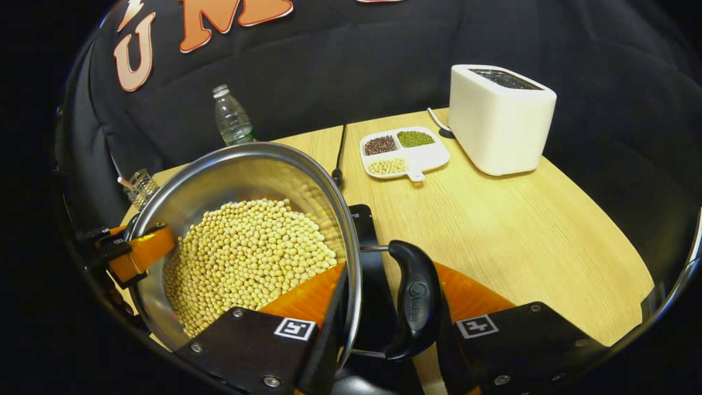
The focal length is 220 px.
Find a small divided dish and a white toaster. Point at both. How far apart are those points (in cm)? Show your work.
Small divided dish: at (424, 157), depth ≈ 36.7 cm
White toaster: at (502, 104), depth ≈ 24.4 cm
Difference in the image plane ≈ 10.9 cm
Depth difference = 36.7 - 24.4 = 12.3 cm
Distance = √(difference in the image plane² + depth difference²) = √(10.9² + 12.3²) = 16.4 cm
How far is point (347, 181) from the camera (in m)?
0.371
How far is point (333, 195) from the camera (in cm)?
13.8
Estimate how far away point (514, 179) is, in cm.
30.6
